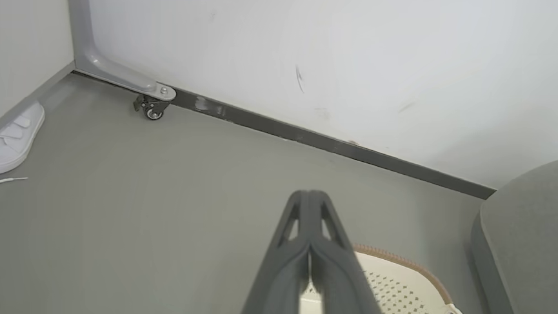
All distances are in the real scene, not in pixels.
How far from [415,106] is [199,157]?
1.684 feet

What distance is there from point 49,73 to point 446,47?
2.562 ft

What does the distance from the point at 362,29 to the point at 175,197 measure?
0.50 meters

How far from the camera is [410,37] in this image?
62.0cm

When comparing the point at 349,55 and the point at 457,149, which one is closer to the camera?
the point at 349,55

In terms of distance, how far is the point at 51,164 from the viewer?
2.035ft

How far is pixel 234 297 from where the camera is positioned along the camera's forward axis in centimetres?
53.3

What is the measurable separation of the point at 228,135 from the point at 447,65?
0.53 m

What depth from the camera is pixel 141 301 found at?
49.8 cm

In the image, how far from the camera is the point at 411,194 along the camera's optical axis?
0.84m

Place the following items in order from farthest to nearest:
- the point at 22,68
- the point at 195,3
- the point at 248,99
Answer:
the point at 248,99, the point at 195,3, the point at 22,68

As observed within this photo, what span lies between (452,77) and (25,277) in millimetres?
845

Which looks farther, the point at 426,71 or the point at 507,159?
the point at 507,159

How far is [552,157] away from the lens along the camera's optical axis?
766mm

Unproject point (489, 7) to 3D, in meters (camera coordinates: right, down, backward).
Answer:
(0.399, -0.285, -0.553)

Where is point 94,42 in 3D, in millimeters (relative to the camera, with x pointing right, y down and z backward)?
(-387, -243, -705)

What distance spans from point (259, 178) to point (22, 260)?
421mm

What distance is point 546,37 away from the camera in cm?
56.7

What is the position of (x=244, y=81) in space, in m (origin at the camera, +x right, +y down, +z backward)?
(-0.077, -0.175, -0.754)

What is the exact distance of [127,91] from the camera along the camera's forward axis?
806mm

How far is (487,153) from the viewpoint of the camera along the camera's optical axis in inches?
31.44

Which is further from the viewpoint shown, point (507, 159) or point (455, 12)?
point (507, 159)

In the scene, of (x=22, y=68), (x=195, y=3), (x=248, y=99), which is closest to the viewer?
(x=22, y=68)
